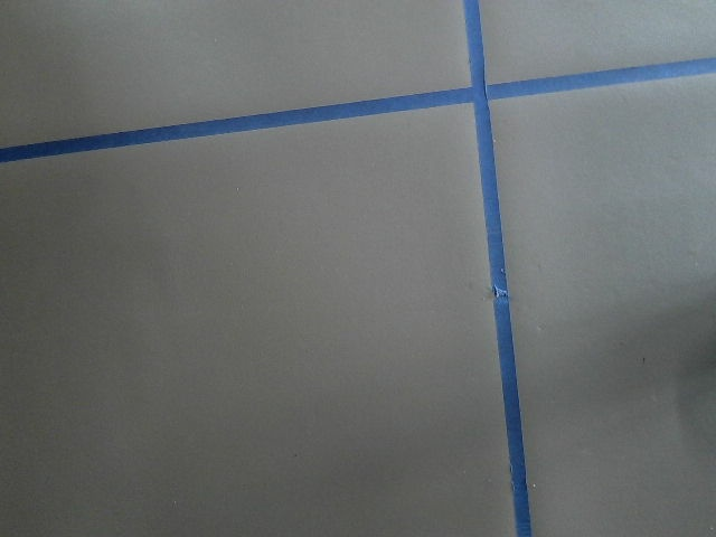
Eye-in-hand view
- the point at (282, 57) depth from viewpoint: 14 inches
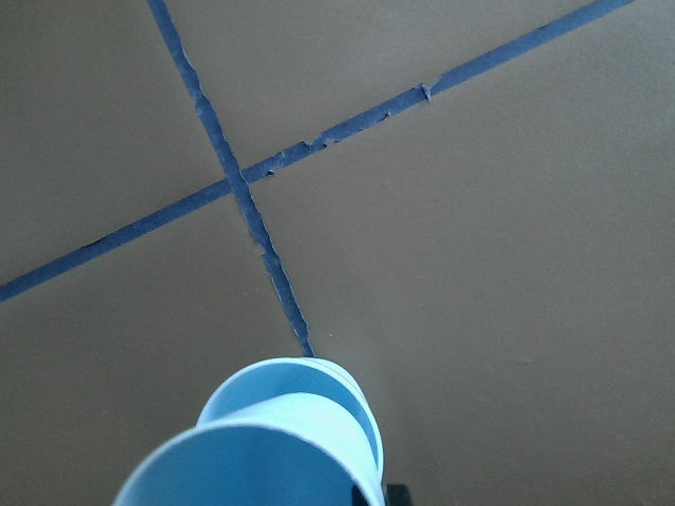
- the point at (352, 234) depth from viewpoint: 11 inches
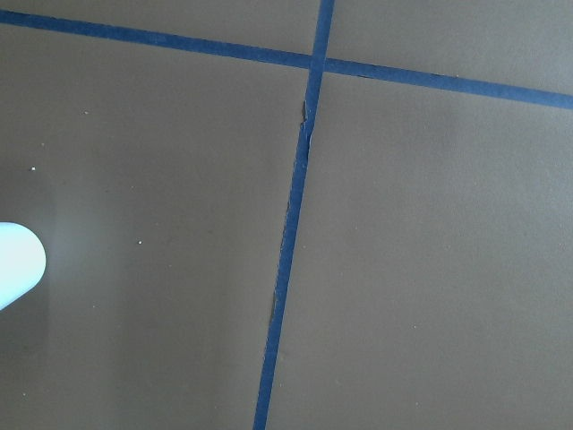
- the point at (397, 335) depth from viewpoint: 13 inches
